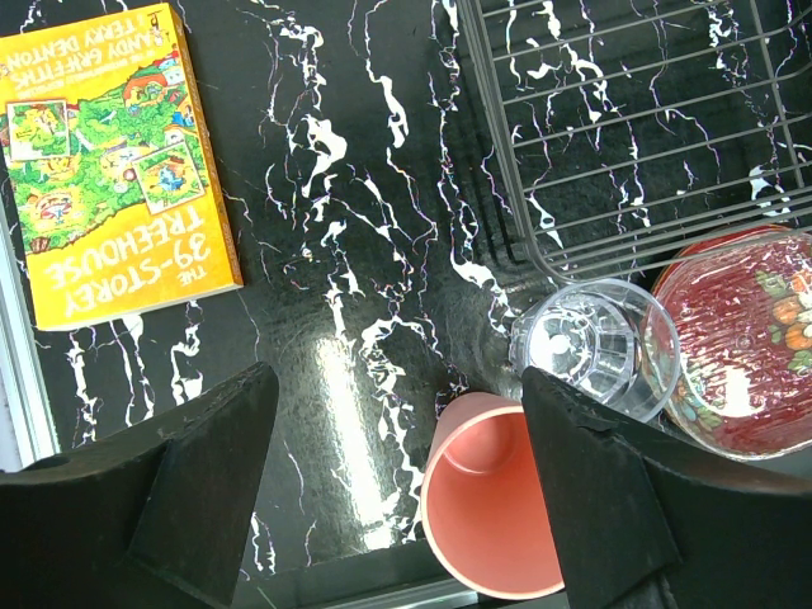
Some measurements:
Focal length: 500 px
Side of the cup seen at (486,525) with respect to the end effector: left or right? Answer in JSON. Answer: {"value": "right"}
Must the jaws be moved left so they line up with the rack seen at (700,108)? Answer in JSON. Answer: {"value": false}
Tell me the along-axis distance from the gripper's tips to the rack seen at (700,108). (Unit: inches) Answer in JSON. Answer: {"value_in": 10.1}
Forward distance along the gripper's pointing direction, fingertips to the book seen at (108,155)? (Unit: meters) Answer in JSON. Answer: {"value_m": 0.208}
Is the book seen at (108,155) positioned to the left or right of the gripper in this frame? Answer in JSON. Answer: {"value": "left"}
